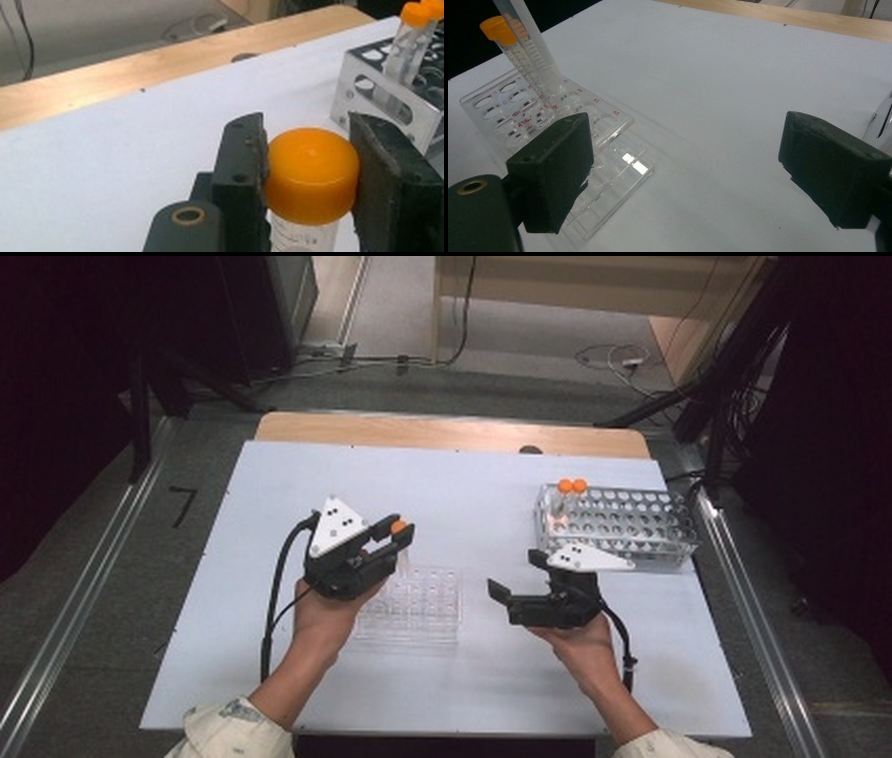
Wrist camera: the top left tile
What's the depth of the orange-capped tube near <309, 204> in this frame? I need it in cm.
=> Somewhere near 9.0 centimetres.
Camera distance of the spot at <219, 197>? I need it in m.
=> The spot at <219, 197> sits about 0.077 metres away.
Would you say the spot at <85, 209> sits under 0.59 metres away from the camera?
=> Yes.
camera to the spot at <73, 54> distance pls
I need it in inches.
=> Roughly 72.9 inches.
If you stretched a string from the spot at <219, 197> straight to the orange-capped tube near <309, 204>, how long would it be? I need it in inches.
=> Best guess: 0.9 inches.
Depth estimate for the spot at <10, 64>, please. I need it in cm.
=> I'd say 173.8 centimetres.
